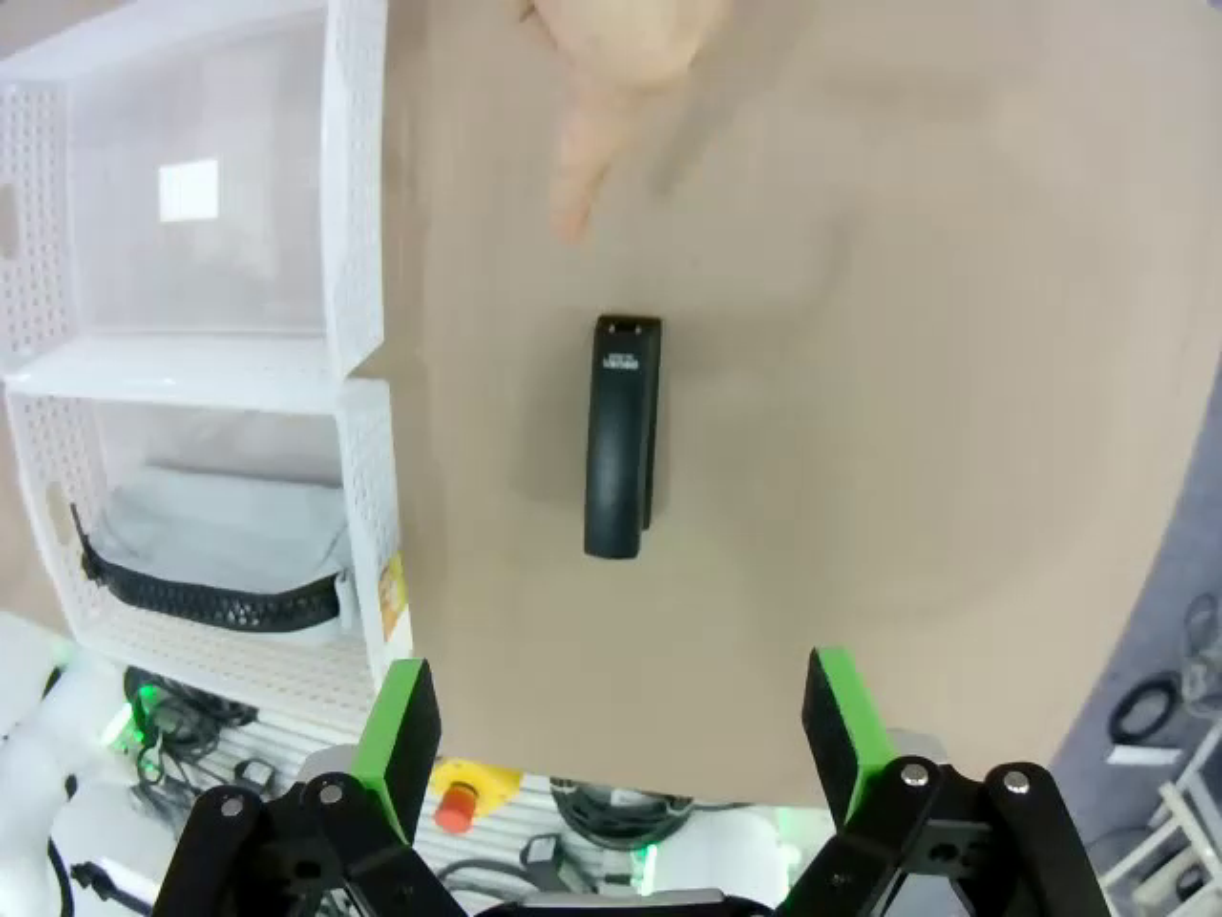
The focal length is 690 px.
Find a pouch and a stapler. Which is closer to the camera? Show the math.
Pouch: at (210, 554), depth ~ 38.1 cm
Stapler: at (623, 434), depth ~ 32.5 cm
Comparison: 32.5 < 38.1
Closer to the camera: stapler
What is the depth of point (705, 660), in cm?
42.7
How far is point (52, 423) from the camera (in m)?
0.38
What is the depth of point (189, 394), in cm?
31.3
